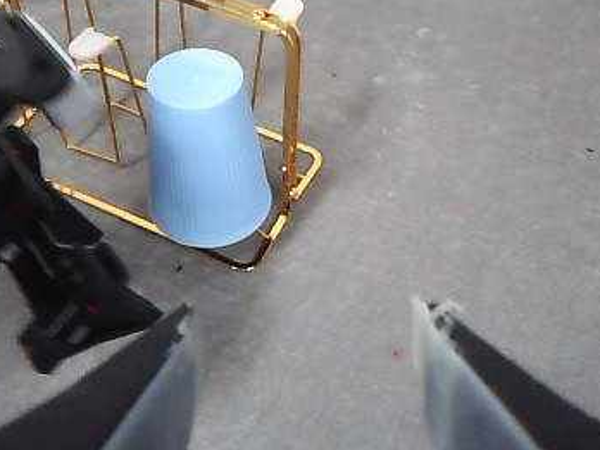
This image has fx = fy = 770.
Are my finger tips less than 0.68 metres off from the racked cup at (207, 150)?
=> Yes.
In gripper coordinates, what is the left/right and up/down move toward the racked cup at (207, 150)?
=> Left 0.065 metres, then down 0.077 metres.
